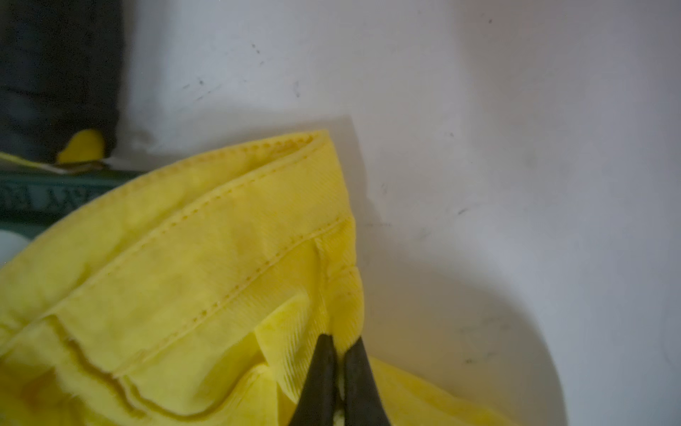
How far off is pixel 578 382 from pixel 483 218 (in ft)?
0.50

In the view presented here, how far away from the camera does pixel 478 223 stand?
0.12 meters

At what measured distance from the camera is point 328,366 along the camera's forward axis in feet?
0.25

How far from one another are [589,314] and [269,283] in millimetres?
198

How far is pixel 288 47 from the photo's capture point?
0.09 meters

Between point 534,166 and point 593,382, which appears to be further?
point 593,382

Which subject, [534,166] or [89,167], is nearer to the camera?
[89,167]

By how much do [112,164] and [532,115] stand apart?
0.18 metres

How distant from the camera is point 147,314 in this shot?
3.03 inches

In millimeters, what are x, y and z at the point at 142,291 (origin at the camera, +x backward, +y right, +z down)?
(-75, -63, 24)

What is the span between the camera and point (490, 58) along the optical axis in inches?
4.08

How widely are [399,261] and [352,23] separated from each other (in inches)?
4.03

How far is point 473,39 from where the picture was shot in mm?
101

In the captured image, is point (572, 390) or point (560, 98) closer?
point (560, 98)

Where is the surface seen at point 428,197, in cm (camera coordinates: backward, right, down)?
(-11.7, 4.4, -0.6)

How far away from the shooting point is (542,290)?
14.1 centimetres

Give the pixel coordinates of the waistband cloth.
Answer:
(206, 257)

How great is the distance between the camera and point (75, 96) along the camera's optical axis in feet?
0.25
